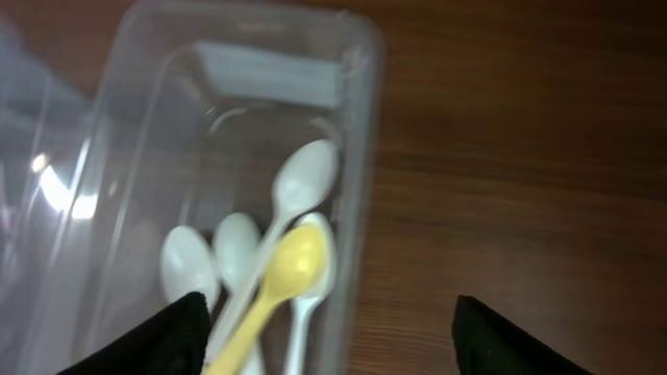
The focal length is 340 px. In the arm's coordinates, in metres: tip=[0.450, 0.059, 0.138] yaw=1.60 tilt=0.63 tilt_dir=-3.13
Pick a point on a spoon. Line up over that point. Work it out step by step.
Spoon: pixel (295, 267)
Going straight down, the gripper lands at: (327, 279)
Error right in the picture ≈ -0.021 m
Error up in the picture ≈ 0.008 m
Picture right, in the arm's axes = (cos(yaw), sin(yaw)) = (cos(1.60), sin(1.60)) = (-0.029, 1.000)
Picture up, in the arm's axes = (-sin(yaw), cos(yaw)) = (-1.000, -0.029)
Move = error right × picture right + error up × picture up = -0.021 × (-0.029, 1.000) + 0.008 × (-1.000, -0.029) = (-0.007, -0.021) m
Target = tip + move = (0.450, 0.059) + (-0.007, -0.021) = (0.443, 0.038) m
Distance to move = √((-0.007)² + (-0.021)²) = 0.022 m
Lined up already (within 0.02 m)? 0.022 ≥ 0.02, so no
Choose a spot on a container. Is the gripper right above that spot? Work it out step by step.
Container: pixel (240, 81)
Going straight down, the gripper lands at: (327, 279)
Error right in the picture ≈ -0.062 m
Error up in the picture ≈ 0.133 m
Picture right, in the arm's axes = (cos(yaw), sin(yaw)) = (cos(1.60), sin(1.60)) = (-0.029, 1.000)
Picture up, in the arm's axes = (-sin(yaw), cos(yaw)) = (-1.000, -0.029)
Move = error right × picture right + error up × picture up = -0.062 × (-0.029, 1.000) + 0.133 × (-1.000, -0.029) = (-0.131, -0.066) m
Target = tip + move = (0.450, 0.059) + (-0.131, -0.066) = (0.319, -0.007) m
Distance to move = √((-0.131)² + (-0.066)²) = 0.147 m
Lined up (within 0.02 m)? 0.147 ≥ 0.02, so no
